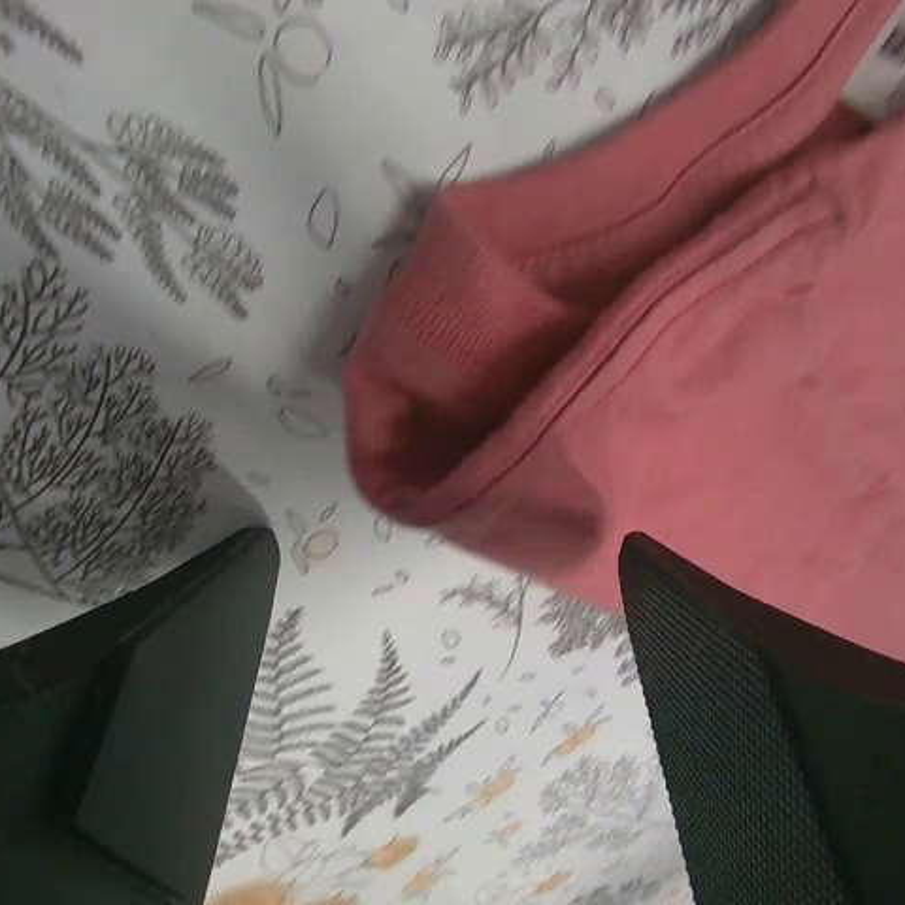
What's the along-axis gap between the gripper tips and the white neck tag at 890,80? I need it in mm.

68

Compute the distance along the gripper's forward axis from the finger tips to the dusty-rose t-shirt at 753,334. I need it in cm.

4

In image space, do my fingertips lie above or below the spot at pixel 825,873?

above

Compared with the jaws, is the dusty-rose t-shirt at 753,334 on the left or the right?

right

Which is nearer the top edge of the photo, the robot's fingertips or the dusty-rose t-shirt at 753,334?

the dusty-rose t-shirt at 753,334

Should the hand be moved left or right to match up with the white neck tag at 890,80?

right

